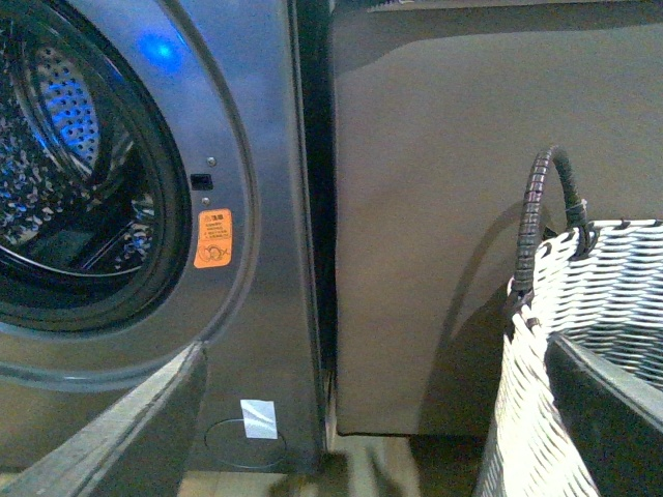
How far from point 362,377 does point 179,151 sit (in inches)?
12.65

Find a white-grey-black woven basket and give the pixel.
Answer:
[581,343]

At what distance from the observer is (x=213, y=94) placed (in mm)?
319

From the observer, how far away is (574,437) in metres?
0.089

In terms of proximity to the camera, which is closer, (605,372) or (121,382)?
(605,372)

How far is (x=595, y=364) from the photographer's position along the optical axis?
0.274 feet

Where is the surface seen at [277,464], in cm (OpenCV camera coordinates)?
(-7.4, 28.7, 55.7)

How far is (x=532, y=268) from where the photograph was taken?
9.53 inches

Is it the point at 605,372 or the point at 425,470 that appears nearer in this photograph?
the point at 605,372

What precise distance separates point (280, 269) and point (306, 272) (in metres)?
0.025

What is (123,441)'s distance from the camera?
6.7 centimetres

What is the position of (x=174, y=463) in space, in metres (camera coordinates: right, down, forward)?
(-0.032, 0.043, 0.083)

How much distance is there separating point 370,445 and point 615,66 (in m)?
0.536

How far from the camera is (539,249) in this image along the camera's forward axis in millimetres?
302

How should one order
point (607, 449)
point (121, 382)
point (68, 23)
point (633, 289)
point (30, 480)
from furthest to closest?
1. point (121, 382)
2. point (633, 289)
3. point (68, 23)
4. point (607, 449)
5. point (30, 480)

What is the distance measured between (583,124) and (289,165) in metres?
0.243

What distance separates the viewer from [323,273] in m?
0.432

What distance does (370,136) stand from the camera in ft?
1.149
